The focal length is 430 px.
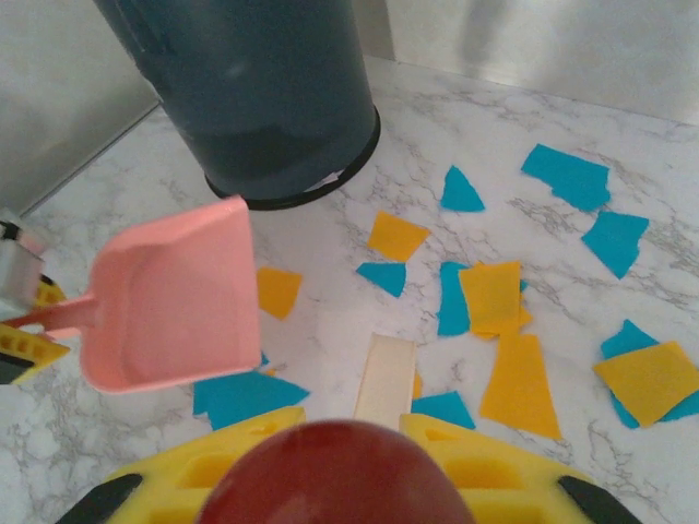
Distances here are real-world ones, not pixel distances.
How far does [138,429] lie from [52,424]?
9.3 centimetres

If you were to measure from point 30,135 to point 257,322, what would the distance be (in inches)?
22.44

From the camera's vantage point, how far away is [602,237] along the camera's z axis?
38.1 cm

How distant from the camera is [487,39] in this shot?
1.619 ft

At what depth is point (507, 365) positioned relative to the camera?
337mm

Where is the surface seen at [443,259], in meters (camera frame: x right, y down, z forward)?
(0.089, -0.006, 0.405)

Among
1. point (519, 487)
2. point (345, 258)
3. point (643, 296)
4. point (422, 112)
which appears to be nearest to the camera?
point (519, 487)

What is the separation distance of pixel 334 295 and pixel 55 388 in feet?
0.95

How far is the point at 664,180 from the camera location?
0.40 metres

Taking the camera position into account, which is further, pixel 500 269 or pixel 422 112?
pixel 422 112

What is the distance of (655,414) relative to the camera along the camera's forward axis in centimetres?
29.5

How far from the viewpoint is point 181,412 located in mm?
375

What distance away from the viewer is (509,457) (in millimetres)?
70

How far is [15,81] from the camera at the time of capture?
59.1 cm

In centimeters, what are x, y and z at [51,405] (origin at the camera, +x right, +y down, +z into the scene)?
(-28.5, 13.4, 40.8)

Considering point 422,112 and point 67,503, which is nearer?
point 67,503

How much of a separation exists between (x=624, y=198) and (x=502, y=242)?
12.1 cm

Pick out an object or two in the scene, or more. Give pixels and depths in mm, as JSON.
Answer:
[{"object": "dark bin", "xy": [252, 98], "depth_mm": 378}, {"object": "paper scraps", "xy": [521, 377], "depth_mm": 330}]
